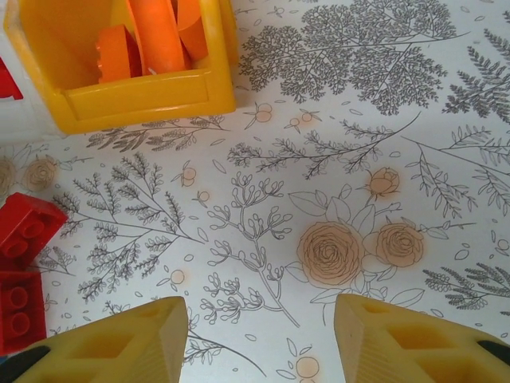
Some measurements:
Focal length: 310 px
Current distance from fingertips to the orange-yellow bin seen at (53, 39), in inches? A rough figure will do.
8 inches

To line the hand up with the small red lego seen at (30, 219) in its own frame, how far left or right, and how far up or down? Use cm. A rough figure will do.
15 centimetres left, then 3 centimetres down

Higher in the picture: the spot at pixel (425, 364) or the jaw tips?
the jaw tips

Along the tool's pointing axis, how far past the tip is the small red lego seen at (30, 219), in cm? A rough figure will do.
10 centimetres

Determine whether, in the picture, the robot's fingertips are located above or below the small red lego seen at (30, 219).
below

